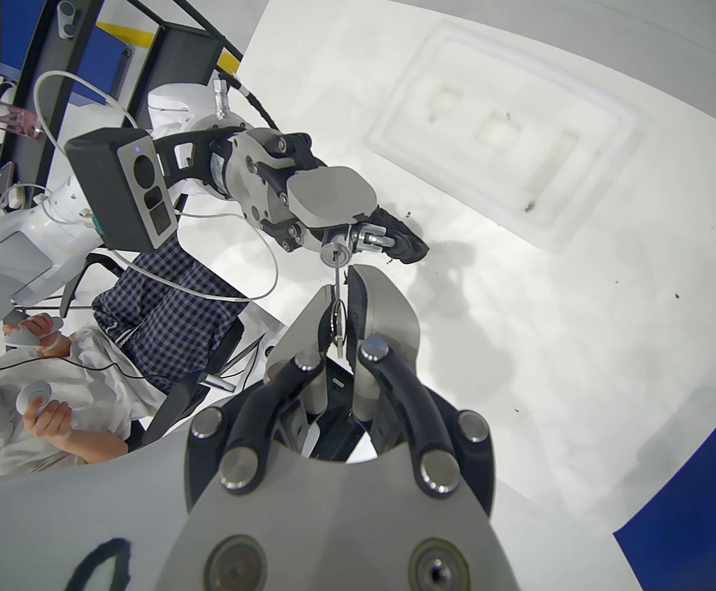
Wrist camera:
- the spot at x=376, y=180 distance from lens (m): 0.46
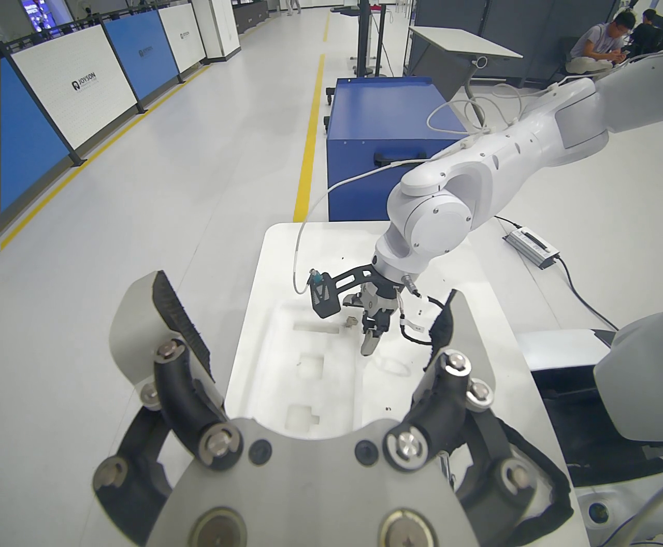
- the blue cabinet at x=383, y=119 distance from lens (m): 0.74
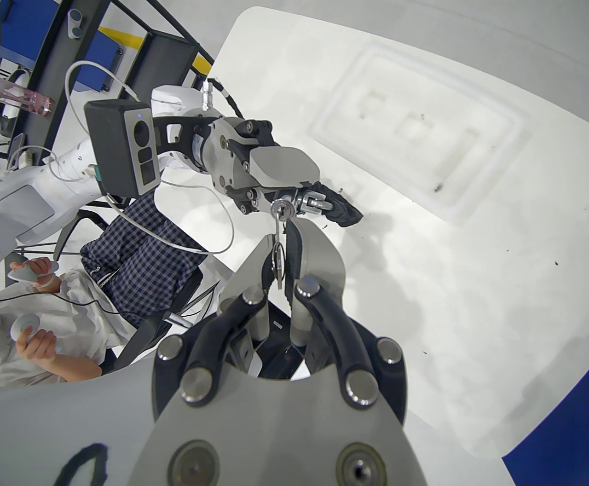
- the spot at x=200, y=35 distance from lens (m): 1.29
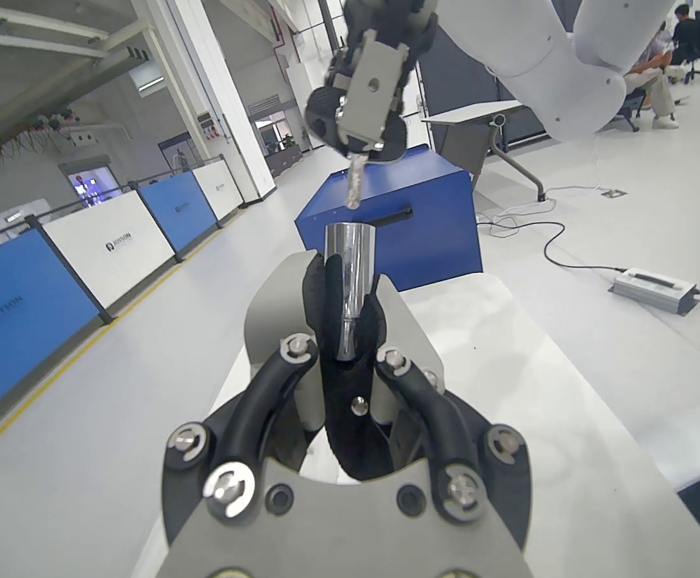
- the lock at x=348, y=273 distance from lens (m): 0.11
